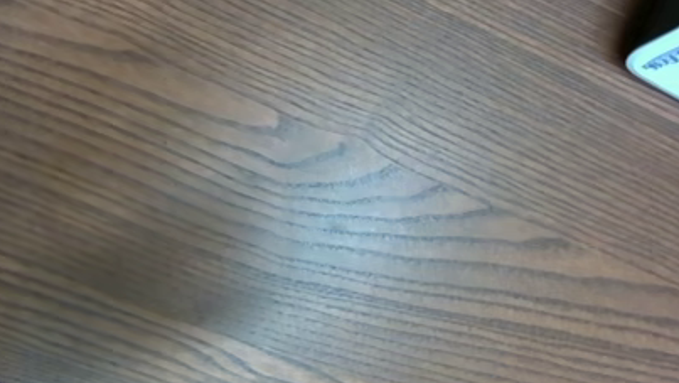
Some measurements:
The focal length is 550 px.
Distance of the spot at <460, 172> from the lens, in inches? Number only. 12.6
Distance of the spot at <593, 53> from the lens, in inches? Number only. 13.4
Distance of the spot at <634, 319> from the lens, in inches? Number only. 13.7
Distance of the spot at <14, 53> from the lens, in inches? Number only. 10.2
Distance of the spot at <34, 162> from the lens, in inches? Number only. 10.3
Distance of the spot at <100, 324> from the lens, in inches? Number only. 10.6
